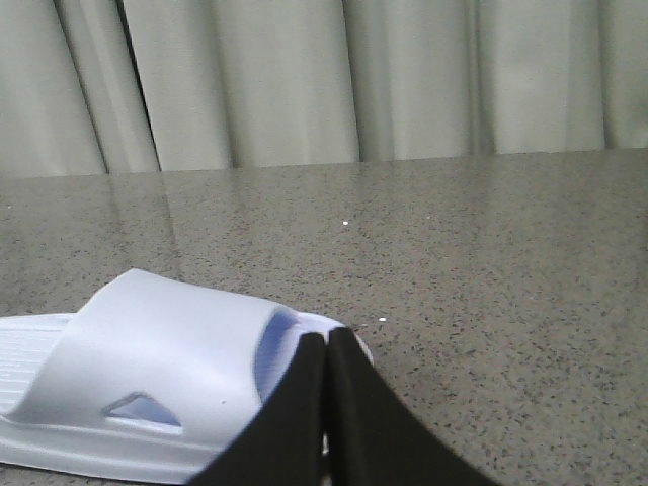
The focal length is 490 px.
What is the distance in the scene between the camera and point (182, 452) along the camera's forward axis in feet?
0.62

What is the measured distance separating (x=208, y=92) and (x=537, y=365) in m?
0.50

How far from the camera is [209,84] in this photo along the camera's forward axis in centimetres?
60.8

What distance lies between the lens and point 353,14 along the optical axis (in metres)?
0.57

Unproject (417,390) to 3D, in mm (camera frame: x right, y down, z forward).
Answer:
(43, 75, 236)

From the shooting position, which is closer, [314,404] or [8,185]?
[314,404]

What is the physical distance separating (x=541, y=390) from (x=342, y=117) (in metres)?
0.44

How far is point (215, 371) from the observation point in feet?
0.63

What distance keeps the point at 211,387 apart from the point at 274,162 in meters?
0.49

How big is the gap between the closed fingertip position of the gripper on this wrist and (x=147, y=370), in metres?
0.10

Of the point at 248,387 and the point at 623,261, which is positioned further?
the point at 623,261

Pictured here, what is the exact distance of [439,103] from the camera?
0.59m

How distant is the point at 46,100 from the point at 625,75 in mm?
696

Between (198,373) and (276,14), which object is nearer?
(198,373)

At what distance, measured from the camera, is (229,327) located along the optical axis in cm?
21.5

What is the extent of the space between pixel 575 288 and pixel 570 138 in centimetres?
34.2

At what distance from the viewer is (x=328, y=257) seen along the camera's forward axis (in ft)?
1.24

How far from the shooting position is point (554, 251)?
0.35 meters

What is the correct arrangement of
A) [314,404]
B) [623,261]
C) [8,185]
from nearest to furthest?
[314,404], [623,261], [8,185]

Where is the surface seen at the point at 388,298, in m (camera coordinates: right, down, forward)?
(0.039, 0.042, 0.315)

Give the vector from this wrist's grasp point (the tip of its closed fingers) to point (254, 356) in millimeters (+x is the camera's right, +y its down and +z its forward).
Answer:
(-31, 19, 87)

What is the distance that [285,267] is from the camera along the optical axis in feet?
1.20

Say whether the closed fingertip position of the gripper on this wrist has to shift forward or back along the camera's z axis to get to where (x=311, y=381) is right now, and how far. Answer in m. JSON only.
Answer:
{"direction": "back", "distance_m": 0.028}

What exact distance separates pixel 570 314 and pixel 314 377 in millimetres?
238

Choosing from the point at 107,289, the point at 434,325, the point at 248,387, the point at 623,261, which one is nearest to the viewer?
the point at 248,387

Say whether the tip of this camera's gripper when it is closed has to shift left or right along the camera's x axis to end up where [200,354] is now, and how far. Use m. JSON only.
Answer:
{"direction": "left", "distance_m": 0.051}

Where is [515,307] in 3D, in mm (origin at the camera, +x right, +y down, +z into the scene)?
(111, 44, 294)
